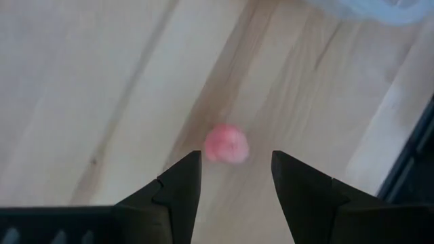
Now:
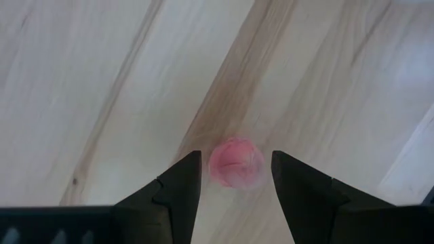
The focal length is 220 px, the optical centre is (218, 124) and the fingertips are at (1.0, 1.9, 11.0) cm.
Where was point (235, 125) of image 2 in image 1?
[224, 114]
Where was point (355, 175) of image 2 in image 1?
[325, 159]
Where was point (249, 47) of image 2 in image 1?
[234, 54]
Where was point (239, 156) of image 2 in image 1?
[227, 138]
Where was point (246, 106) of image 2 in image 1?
[232, 100]
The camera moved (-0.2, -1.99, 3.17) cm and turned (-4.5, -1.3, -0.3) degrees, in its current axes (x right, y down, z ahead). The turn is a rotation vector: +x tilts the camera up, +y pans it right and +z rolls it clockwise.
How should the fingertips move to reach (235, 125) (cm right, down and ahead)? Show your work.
Match in image 1: (224, 114)
Lens distortion: small
With the camera's turn undone = (224, 114) rotated by (4.5, 1.3, 0.3) degrees = (229, 97)
Disparity in y = 97 − 125 = -28 px
Pixels from centre = 97 − 124 = -27 px
Depth = (focal length × move down − pixels from centre × move ahead) / disparity = (220 × (-1.99) − (-27) × 3.17) / (-28) = (-437.8 − (-85.59)) / (-28) = -352.21 / (-28) = 12.6 cm
Right of the camera = (x − centre x) × depth / focal length = (235 − 218) × 12.6 / 220 = 1.0 cm
Down from the camera = (y − centre y) × depth / focal length = (125 − 124) × 12.6 / 220 = 0.1 cm
Offset = (right, down, depth) − fingertips = (1.0, 0.1, 12.6) − (1.0, 1.9, 11.0) = (0.0, -1.8, 1.6) cm
Would closing now pinch that exact spot? no
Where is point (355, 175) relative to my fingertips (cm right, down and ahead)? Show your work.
Match in image 1: (325, 159)
Lens distortion: small
With the camera's turn undone = (325, 159) rotated by (4.5, 1.3, 0.3) degrees = (330, 142)
Disparity in y = 142 − 175 = -33 px
Pixels from centre = 142 − 124 = 18 px
Depth = (focal length × move down − pixels from centre × move ahead) / disparity = (220 × (-1.99) − 18 × 3.17) / (-33) = (-437.8 − 57.06) / (-33) = -494.86 / (-33) = 15.0 cm
Right of the camera = (x − centre x) × depth / focal length = (355 − 218) × 15.0 / 220 = 9.3 cm
Down from the camera = (y − centre y) × depth / focal length = (175 − 124) × 15.0 / 220 = 3.5 cm
Offset = (right, down, depth) − fingertips = (9.3, 3.5, 15.0) − (1.0, 1.9, 11.0) = (8.3, 1.6, 4.0) cm
Would closing now pinch that exact spot? no
